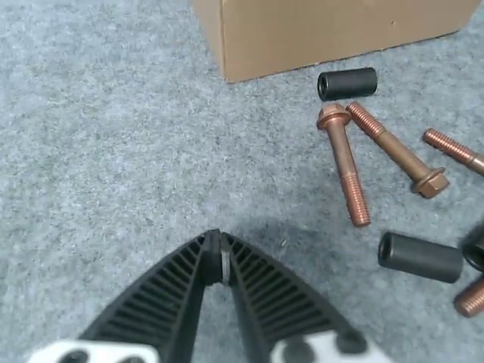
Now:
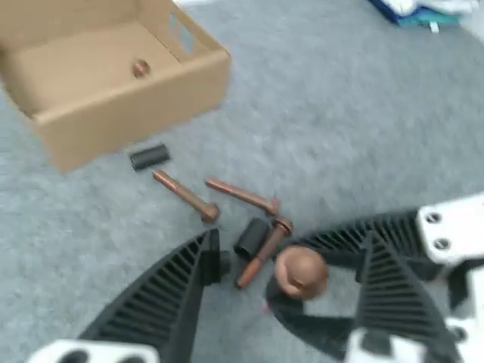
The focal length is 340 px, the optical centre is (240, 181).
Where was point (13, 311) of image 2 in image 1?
[139, 241]
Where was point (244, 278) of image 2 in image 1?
[478, 303]
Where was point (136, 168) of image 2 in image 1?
[325, 95]
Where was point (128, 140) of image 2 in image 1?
[319, 55]
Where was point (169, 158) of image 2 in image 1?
[373, 91]
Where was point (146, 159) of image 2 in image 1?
[344, 86]
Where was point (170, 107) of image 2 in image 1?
[394, 14]
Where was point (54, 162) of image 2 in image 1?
[225, 65]
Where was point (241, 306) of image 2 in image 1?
[463, 349]
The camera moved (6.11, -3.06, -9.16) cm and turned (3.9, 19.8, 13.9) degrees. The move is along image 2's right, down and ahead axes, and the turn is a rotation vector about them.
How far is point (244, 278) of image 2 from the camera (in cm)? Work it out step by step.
Same point in image 1: (478, 303)
Lens distortion: small
Without the rotation = (478, 303) rotated by (-3.9, -19.8, -13.9) degrees = (356, 268)
Shift in x = 356 − 244 = 112 px
Pixels from centre = 356 − 240 = 116 px
Depth = (focal length × move right − pixels from centre × move ahead) ÷ shift = (340 × 6.11 − 116 × (-9.16)) ÷ 112 = (2077.4 − (-1062.56)) ÷ 112 = 3139.96 ÷ 112 = 28.0 cm
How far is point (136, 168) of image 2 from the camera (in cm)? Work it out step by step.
Same point in image 1: (325, 95)
Lens distortion: small
Without the rotation = (325, 95) rotated by (-3.9, -19.8, -13.9) degrees = (187, 117)
Shift in x = 187 − 136 = 51 px
Pixels from centre = 187 − 240 = -53 px
Depth = (focal length × move right − pixels from centre × move ahead) ÷ shift = (340 × 6.11 − (-53) × (-9.16)) ÷ 51 = (2077.4 − 485.48) ÷ 51 = 1591.92 ÷ 51 = 31.2 cm
